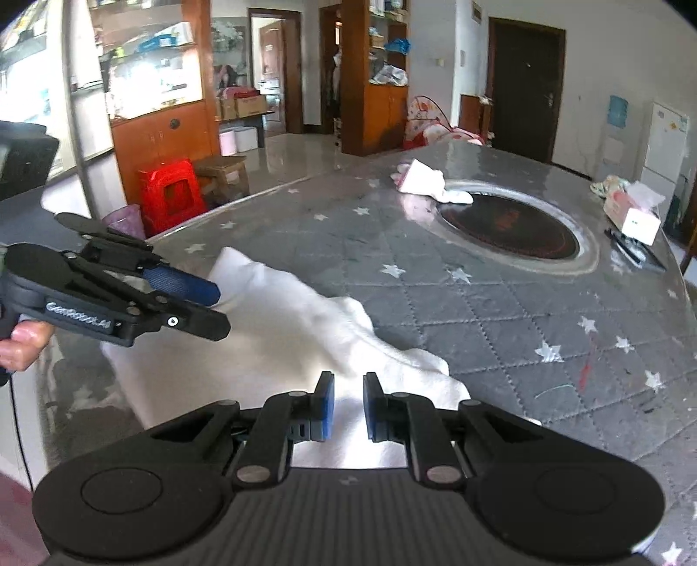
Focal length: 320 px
<question>What's the camera depth reading for the surface at (148, 188)?</question>
<answer>1.46 metres</answer>
<question>Give the depth of the surface at (456, 151) relative to the camera.</question>
<answer>0.79 metres</answer>
<question>Let me know the depth of the surface at (219, 288).</question>
<answer>0.25 metres</answer>
<question>How far from the camera would you say the surface at (150, 193) is?</question>
<answer>1.46 metres</answer>
<question>The surface at (439, 47) is how far from the surface at (456, 151)?</question>
<answer>3.23 metres</answer>
